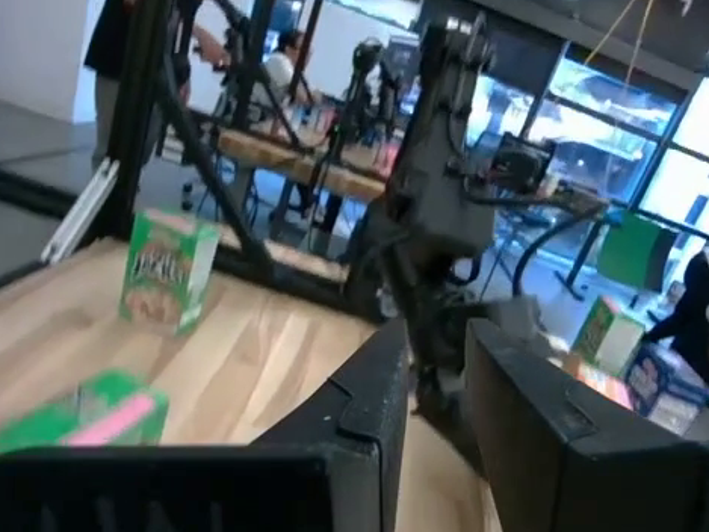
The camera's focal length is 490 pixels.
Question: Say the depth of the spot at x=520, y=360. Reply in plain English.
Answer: The z-distance from the camera to the spot at x=520, y=360 is 8 cm.

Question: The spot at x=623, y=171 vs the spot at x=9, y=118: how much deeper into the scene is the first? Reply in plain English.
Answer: Relative to the spot at x=9, y=118, the spot at x=623, y=171 is further back by 70 cm.

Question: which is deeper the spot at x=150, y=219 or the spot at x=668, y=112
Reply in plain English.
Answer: As for the spot at x=150, y=219 and the spot at x=668, y=112, the farther away is the spot at x=668, y=112.

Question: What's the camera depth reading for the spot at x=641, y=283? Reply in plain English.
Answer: The distance from the camera to the spot at x=641, y=283 is 423 cm.

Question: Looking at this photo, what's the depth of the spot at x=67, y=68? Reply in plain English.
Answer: Measured from the camera, the spot at x=67, y=68 is 365 cm away.

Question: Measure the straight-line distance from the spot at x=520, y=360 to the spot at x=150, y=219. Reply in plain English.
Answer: A string stretched from the spot at x=520, y=360 to the spot at x=150, y=219 would measure 50 cm.

